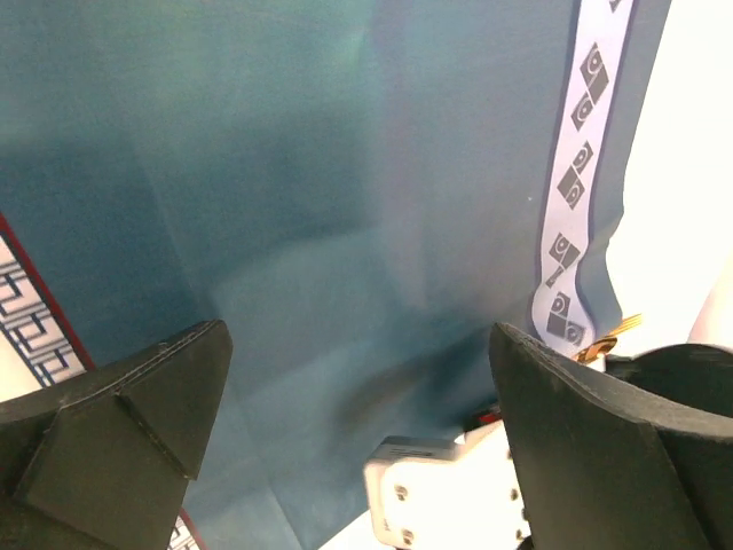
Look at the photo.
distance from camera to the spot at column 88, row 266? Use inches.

Roughly 4.8in.

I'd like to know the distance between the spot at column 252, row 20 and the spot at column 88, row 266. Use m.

Roughly 0.081m.

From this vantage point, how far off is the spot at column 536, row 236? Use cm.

Roughly 25.3cm.

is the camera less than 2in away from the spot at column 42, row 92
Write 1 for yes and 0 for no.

0

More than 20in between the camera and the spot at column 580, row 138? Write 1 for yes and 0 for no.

0

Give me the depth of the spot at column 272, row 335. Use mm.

Roughly 171mm.

